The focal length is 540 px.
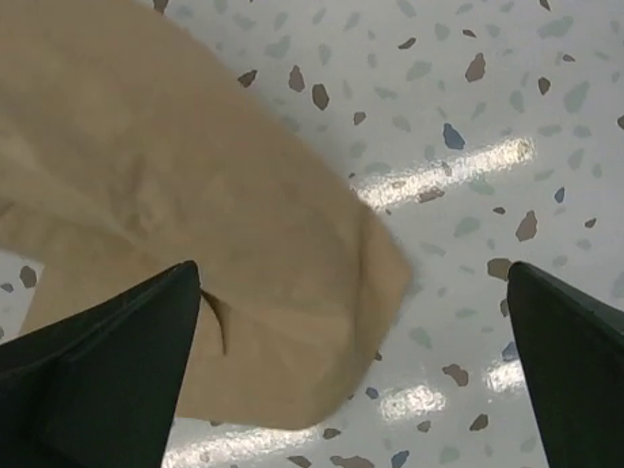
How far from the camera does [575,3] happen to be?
358 millimetres

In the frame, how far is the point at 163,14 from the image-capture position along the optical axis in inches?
16.92

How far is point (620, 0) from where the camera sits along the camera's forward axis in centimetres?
35.1

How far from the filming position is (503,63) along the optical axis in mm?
368

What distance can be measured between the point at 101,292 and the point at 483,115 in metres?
0.319

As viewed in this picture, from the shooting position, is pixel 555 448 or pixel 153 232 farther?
pixel 153 232

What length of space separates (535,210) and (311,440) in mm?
229

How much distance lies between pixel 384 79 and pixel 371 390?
0.741ft

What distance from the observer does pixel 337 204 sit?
387mm

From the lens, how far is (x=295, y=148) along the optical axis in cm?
39.6

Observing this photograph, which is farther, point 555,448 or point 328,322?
point 328,322

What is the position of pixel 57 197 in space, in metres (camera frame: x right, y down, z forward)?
(-0.192, -0.028, 0.419)

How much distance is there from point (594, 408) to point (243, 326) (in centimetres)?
32.8

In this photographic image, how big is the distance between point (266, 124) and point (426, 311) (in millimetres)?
180

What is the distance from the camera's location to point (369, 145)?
38.9 centimetres

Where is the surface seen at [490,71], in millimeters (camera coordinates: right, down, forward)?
(129, -117, 370)

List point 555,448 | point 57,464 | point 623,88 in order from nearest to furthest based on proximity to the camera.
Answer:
1. point 57,464
2. point 555,448
3. point 623,88

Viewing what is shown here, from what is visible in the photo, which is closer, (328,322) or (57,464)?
(57,464)

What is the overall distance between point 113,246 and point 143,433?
0.332 meters

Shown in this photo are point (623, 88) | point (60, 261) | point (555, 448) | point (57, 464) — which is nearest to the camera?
point (57, 464)

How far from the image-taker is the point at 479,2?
373mm

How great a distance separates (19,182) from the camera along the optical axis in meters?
0.427

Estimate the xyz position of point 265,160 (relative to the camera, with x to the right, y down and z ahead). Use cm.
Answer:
(-3.3, -5.4, 39.1)
